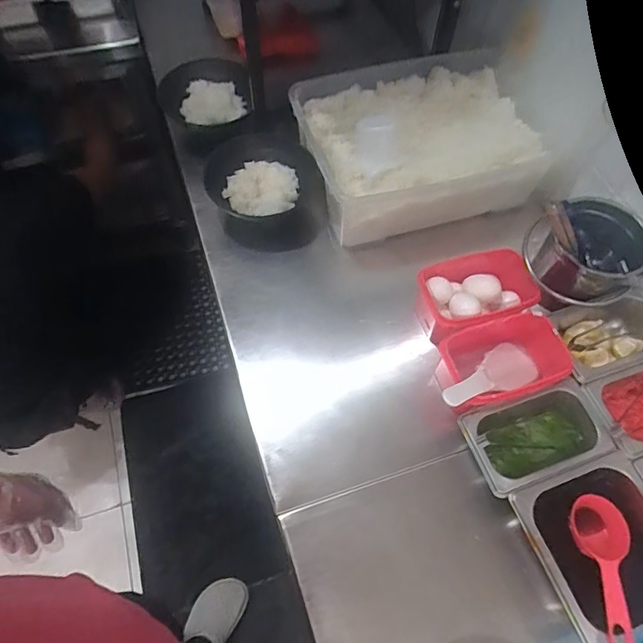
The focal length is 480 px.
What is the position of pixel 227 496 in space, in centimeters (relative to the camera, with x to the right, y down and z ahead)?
(-26.1, 48.5, 132.3)

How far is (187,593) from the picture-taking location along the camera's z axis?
1.230 metres

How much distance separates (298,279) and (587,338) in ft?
1.447

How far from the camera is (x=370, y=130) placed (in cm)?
74.8

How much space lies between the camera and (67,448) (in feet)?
4.435

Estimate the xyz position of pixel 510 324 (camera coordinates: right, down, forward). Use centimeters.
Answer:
(25.7, 0.4, 65.0)

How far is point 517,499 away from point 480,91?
67.1 cm

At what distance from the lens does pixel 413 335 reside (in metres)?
0.743

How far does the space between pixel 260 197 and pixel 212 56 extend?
375 mm

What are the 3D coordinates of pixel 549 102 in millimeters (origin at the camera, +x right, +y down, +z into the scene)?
(363, -349, 761)

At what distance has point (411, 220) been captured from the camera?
30.50 inches

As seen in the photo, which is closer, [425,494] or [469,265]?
[425,494]

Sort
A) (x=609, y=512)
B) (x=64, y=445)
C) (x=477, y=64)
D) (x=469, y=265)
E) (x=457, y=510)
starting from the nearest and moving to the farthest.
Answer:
(x=609, y=512) → (x=457, y=510) → (x=469, y=265) → (x=477, y=64) → (x=64, y=445)

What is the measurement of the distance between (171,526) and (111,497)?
18.9 cm

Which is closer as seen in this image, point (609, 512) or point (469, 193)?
point (609, 512)

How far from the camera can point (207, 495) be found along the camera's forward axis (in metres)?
1.319

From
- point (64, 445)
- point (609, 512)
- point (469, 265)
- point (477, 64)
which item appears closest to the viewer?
point (609, 512)

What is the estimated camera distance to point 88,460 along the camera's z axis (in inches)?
53.91

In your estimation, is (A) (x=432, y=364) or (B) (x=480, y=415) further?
(A) (x=432, y=364)

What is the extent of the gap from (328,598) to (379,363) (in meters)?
0.325

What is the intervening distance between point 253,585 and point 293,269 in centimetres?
91.1

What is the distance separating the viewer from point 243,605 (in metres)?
1.188

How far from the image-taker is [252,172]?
0.787m
